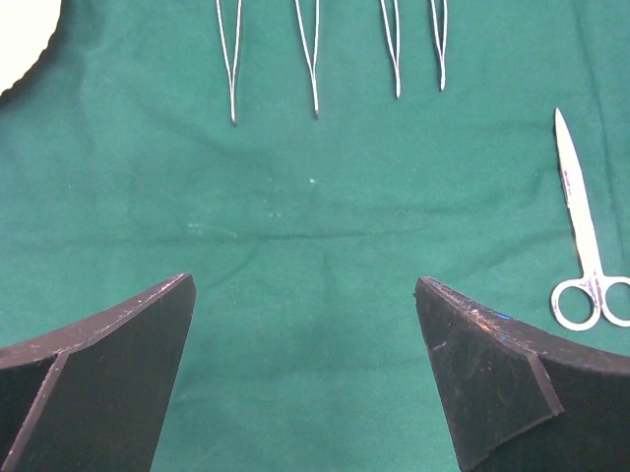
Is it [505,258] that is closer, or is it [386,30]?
[505,258]

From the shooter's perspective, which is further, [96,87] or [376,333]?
[96,87]

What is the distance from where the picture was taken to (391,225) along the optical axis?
0.761 ft

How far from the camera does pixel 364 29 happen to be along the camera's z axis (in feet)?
0.841

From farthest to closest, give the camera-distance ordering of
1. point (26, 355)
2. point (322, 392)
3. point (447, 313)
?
1. point (322, 392)
2. point (447, 313)
3. point (26, 355)

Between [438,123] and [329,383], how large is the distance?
6.77 inches

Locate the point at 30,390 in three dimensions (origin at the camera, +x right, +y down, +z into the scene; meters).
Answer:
(-0.046, 0.025, 0.063)

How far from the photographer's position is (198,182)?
0.241 meters

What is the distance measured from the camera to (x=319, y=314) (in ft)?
0.736

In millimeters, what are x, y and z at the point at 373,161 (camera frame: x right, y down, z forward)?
(41, -48, 239)

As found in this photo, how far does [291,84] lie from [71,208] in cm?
16.1

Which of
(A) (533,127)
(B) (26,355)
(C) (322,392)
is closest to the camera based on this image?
(B) (26,355)

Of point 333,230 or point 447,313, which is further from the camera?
point 333,230

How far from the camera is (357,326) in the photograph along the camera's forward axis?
22.2 centimetres

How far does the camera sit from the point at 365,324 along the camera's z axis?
22.2 centimetres

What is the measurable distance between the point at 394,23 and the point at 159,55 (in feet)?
0.521

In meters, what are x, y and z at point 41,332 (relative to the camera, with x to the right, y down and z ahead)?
(-0.159, 0.056, 0.228)

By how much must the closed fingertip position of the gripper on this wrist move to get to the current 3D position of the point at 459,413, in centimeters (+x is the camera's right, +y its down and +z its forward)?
(4.4, 3.1, -4.1)

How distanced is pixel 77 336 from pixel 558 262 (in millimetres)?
243

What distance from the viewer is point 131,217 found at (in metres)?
0.238

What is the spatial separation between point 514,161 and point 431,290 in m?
0.149

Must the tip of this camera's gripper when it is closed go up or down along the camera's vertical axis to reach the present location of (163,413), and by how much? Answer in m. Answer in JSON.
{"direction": "down", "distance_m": 0.037}

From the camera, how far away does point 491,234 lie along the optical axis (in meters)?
0.229

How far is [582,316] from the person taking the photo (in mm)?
219

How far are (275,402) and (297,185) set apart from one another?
0.419 feet

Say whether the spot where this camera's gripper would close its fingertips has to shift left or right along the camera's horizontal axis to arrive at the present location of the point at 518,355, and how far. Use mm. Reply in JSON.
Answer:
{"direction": "right", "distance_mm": 44}

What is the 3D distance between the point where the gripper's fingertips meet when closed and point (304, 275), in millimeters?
79
